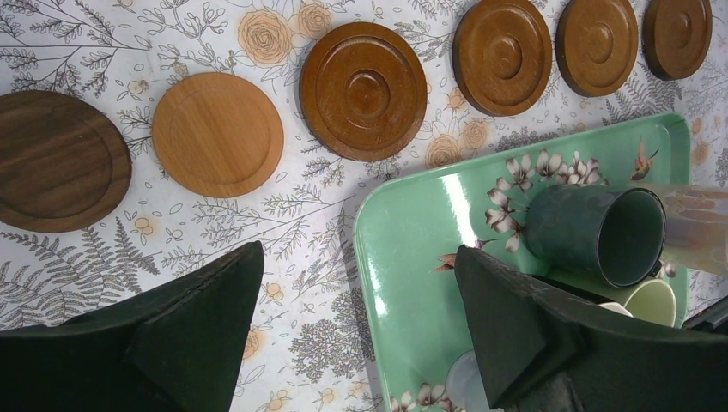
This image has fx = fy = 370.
measured depth of the dark coaster @ 51,159 (inches): 9.2
lens-to-green floral tray @ 412,257 distance (inches): 13.6
the dark coaster @ 51,159–the green floral tray @ 412,257 distance (inches): 11.0
